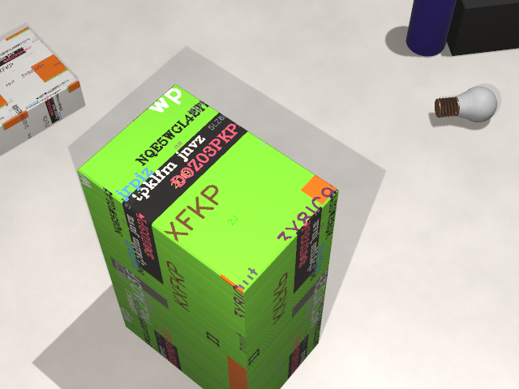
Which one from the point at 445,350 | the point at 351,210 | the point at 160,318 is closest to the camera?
the point at 160,318

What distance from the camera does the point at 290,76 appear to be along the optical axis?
0.634 m

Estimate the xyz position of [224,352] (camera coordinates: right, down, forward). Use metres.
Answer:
(-0.017, 0.078, 0.424)

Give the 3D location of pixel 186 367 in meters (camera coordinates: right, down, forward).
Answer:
(-0.042, 0.099, 0.493)

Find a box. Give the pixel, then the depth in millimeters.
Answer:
[212, 243], 362 millimeters

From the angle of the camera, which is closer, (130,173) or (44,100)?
(130,173)

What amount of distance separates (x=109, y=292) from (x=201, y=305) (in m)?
0.154

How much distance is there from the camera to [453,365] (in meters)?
0.508

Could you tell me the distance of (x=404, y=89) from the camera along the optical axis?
2.056 feet

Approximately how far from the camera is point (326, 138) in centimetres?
60.2

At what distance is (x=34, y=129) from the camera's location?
599 mm

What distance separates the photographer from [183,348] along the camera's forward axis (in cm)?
46.8

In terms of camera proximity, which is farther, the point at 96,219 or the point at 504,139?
the point at 504,139

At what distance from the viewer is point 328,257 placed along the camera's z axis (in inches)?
16.74

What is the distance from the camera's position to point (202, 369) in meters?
0.472

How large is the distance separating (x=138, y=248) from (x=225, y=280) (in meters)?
0.065

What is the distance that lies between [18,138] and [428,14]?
301mm

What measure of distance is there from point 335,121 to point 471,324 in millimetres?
175
